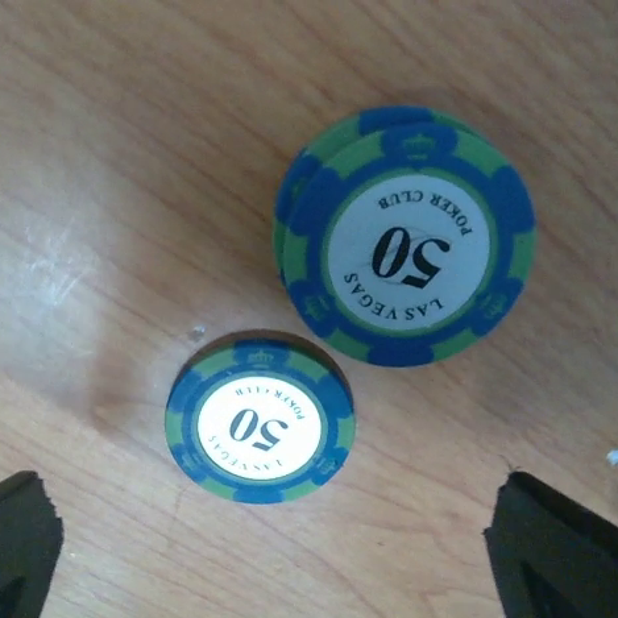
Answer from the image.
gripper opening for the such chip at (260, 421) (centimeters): 4
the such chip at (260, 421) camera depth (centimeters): 11
